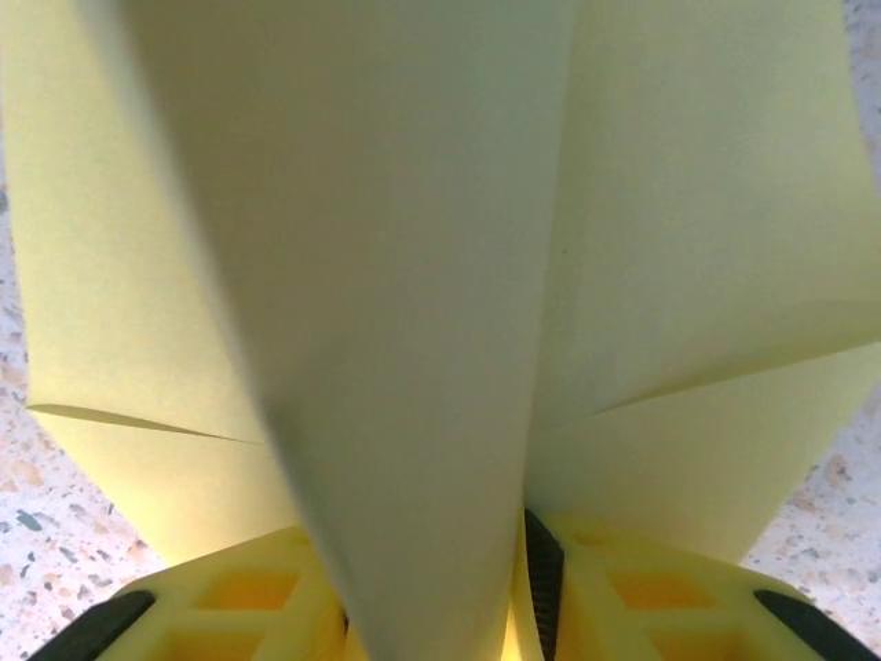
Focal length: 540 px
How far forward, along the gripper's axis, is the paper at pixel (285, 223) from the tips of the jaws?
0.7 cm from the fingertips.
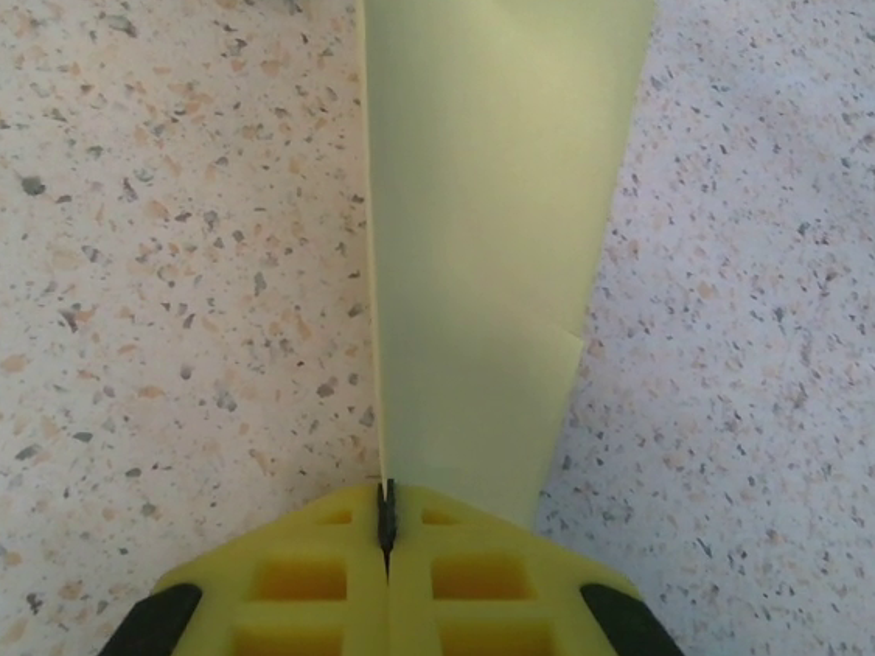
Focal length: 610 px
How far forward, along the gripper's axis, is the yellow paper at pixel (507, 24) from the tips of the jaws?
10.1 cm from the fingertips.
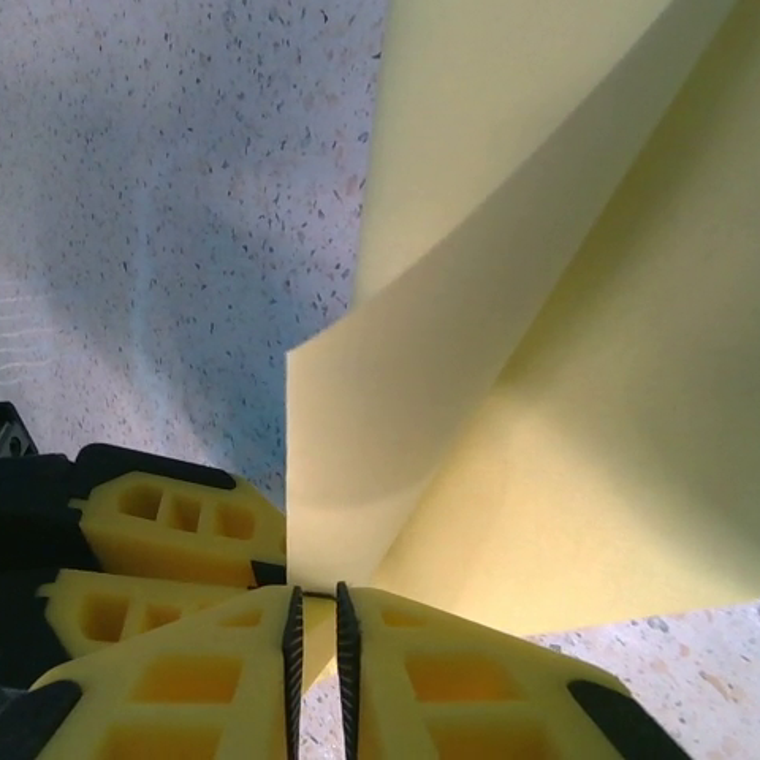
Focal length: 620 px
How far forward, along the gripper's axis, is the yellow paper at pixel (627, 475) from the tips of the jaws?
2.2 cm from the fingertips.
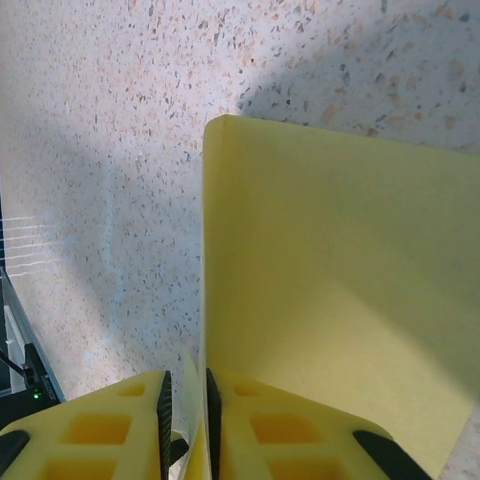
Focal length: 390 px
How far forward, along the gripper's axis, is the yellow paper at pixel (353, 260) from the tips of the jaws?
2.5 cm from the fingertips.
